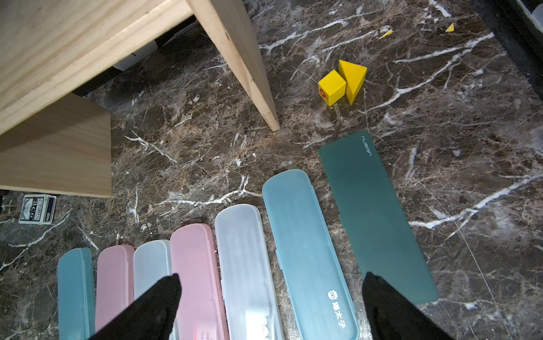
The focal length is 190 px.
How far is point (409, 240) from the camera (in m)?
0.217
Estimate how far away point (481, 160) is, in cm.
23.3
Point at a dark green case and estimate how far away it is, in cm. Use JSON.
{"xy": [372, 216], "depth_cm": 23.6}
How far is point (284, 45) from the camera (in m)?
0.347
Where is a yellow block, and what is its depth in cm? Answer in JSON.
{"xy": [332, 84], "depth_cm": 27.5}
